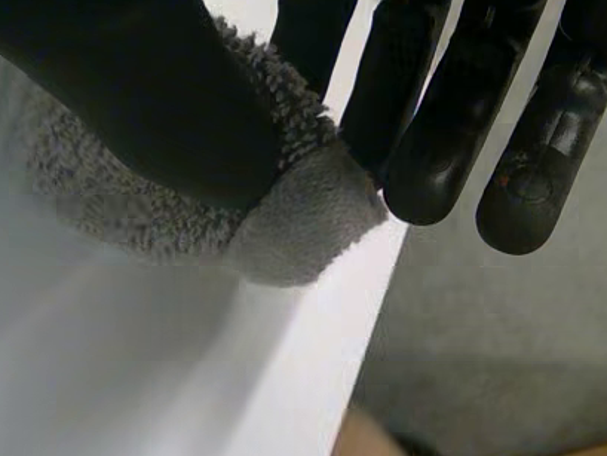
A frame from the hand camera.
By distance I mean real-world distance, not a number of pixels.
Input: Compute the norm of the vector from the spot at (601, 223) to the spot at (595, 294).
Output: 4.1 inches
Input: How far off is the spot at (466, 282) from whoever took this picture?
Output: 31.2 inches
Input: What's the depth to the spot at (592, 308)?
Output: 28.9 inches
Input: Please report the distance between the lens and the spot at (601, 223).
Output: 26.4 inches
